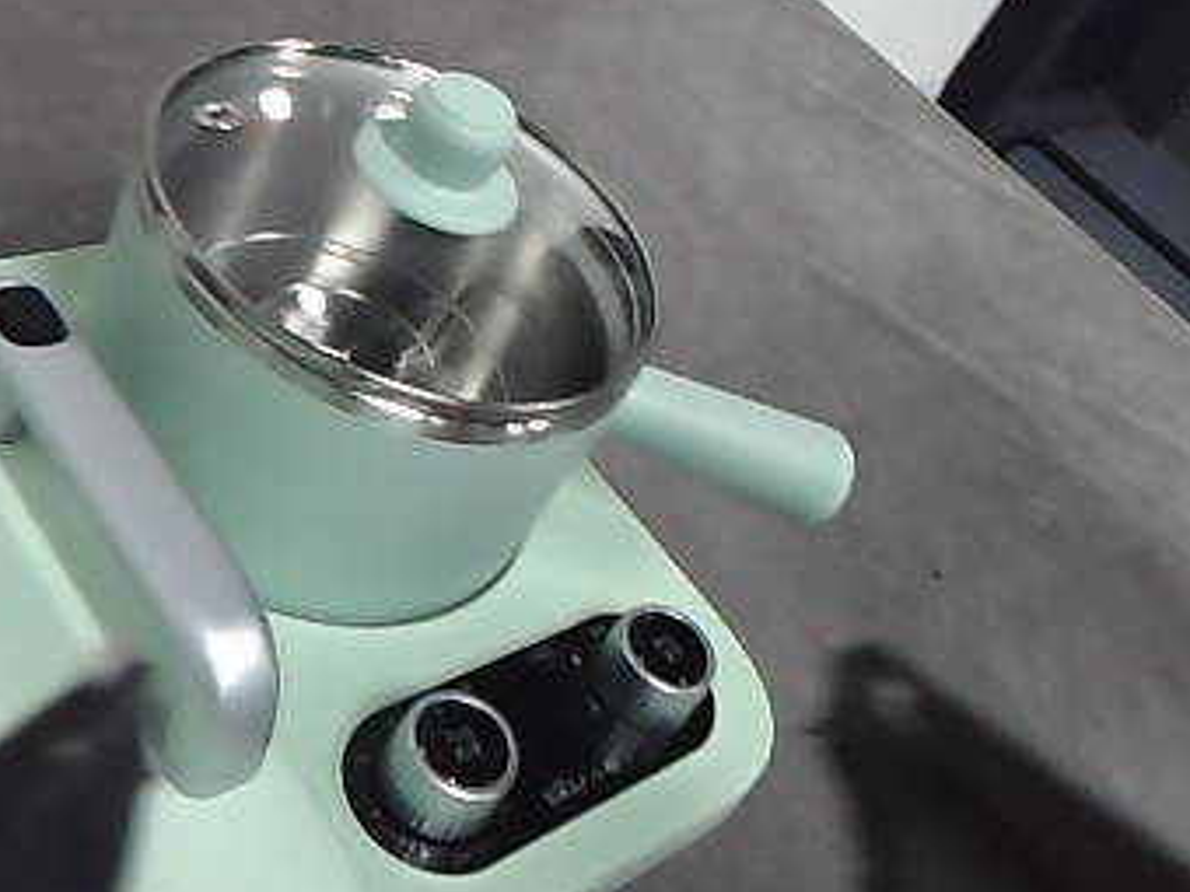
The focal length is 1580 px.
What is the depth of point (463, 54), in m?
0.846
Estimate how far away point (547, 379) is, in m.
0.458
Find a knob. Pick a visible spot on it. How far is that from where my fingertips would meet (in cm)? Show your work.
Where the fingertips would meet: at (508, 701), depth ~ 12.3 cm
Knob: at (449, 753), depth ~ 40.7 cm
Ahead = object depth - fingertip depth = 40.7 - 12.3 = 28.4 cm
Right of the fingertips ~ -1.3 cm
Down from the fingertips ~ 8.2 cm
Distance = sqrt(ahead**2 + right**2 + down**2) = sqrt(28.4**2 + (-1.3)**2 + 8.2**2) = 29.6 cm
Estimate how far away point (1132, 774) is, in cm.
63.2
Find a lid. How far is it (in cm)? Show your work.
Location: (355, 204)
Edges: (152, 146), (652, 328)
Span in the image = sqrt((652 - 152)**2 + (328 - 146)**2) = 532 px
Actual span ~ 15.2 cm
Distance from the camera = focal length * actual span / span in the image = 1580 * 15.2 / 532 = 45.1 cm
